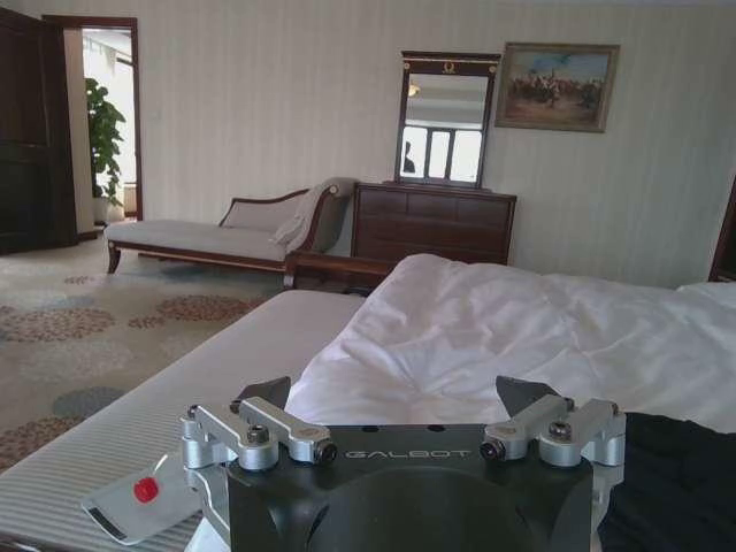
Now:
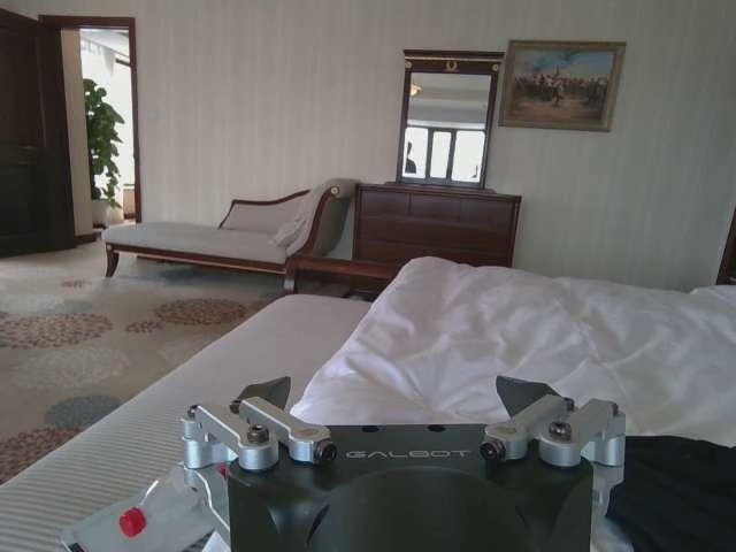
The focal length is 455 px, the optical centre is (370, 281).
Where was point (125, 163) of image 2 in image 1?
[127, 162]
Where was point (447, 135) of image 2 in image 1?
[446, 135]
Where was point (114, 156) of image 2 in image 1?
[115, 155]
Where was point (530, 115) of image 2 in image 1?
[526, 116]
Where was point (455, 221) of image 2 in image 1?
[452, 220]
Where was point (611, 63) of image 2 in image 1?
[605, 66]
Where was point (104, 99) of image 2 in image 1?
[105, 98]
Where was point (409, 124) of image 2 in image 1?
[408, 124]
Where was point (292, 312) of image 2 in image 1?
[291, 306]
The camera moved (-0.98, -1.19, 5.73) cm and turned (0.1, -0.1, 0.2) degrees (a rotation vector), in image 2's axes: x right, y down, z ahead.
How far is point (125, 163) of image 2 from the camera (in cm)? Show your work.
In image 1: (127, 162)
Lens distortion: small
Without the rotation = (127, 162) rotated by (-0.1, 0.1, -0.2) degrees = (128, 164)
Disparity in x = 128 - 125 = 3 px, too small to triangulate
Depth by eye ≈ 516.3 cm
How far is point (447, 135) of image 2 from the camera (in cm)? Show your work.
In image 1: (446, 135)
Lens distortion: small
Without the rotation = (446, 135) rotated by (-0.1, 0.1, -0.2) degrees = (446, 136)
Disparity in x = 446 - 447 = -1 px, too small to triangulate
Depth by eye ≈ 350.5 cm
